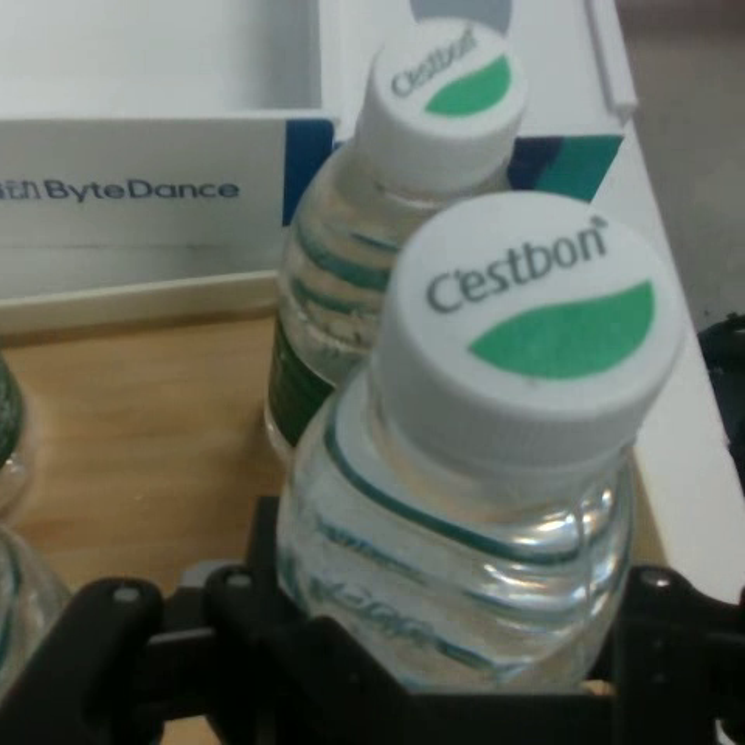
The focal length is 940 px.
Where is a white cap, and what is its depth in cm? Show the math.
Position in the image: (446, 92)
Edge pixels: (368, 87), (518, 124)
Apparent size = √((518 - 368)² + (124 - 87)²) = 154 px
Actual size ≈ 3.1 cm
Distance from the camera = focal length × actual size / apparent size = 940 × 3.1 / 154 = 18.9 cm
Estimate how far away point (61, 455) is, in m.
0.354
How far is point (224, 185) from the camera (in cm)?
35.5
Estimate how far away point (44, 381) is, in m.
0.367
